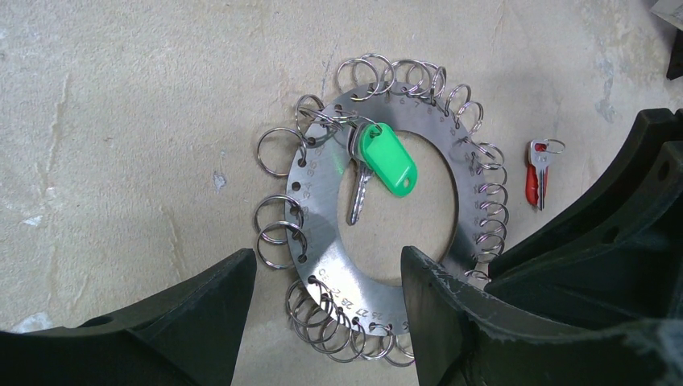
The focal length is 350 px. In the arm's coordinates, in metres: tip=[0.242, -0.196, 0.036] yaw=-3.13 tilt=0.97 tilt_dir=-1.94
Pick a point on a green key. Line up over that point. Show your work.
Green key: pixel (382, 150)
Spot straight below the gripper: (306, 249)
Offset right in the picture ≈ 0.039 m
Offset up in the picture ≈ 0.051 m
Picture right, in the arm's axes = (cos(yaw), sin(yaw)) = (cos(-3.13), sin(-3.13)) = (-1.000, -0.012)
Picture up, in the arm's axes = (-sin(yaw), cos(yaw)) = (0.012, -1.000)
Move = offset right · picture right + offset up · picture up = 0.039 · (-1.000, -0.012) + 0.051 · (0.012, -1.000) = (-0.038, -0.051) m
New position = tip + move = (0.242, -0.196) + (-0.038, -0.051) = (0.204, -0.247) m
Length of the move = √((-0.038)² + (-0.051)²) = 0.064 m
Lined up before the move (within 0.02 m)? 0.064 ≥ 0.02, so no
